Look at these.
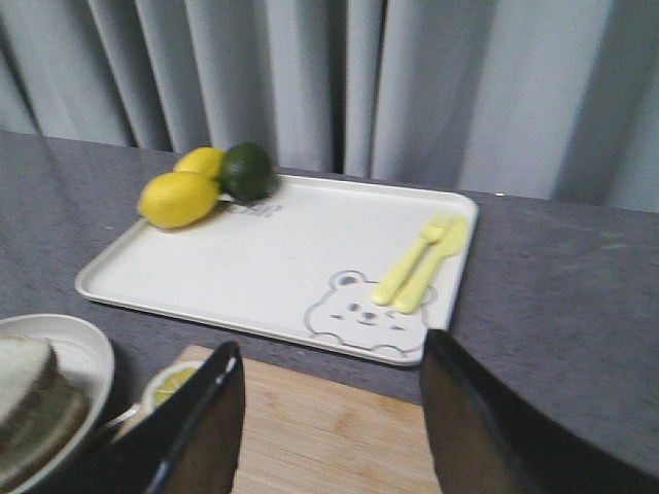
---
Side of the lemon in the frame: left.
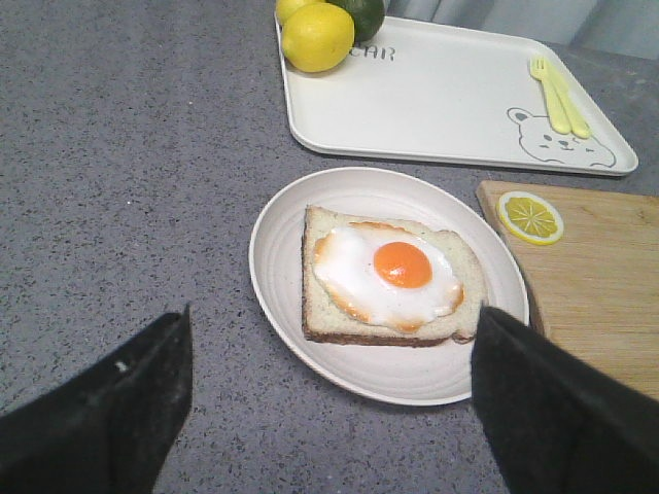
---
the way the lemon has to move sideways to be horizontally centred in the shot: left.
